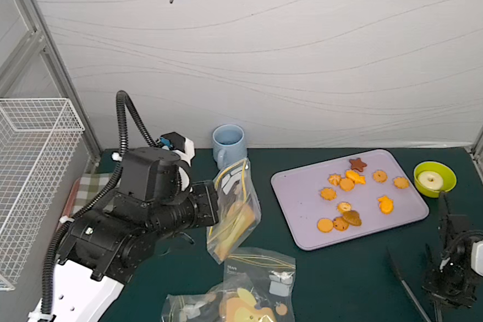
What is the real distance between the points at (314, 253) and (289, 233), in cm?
9.4
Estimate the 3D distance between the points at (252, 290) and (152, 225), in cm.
44.0
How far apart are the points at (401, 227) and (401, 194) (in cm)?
14.0
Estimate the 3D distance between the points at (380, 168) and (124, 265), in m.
0.90
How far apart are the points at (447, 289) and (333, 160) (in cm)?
48.9
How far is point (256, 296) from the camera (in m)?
0.89
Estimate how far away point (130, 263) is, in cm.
44.8
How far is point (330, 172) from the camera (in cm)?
117.3
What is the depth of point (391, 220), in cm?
107.0
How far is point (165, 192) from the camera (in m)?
0.50
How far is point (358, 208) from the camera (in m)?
1.09
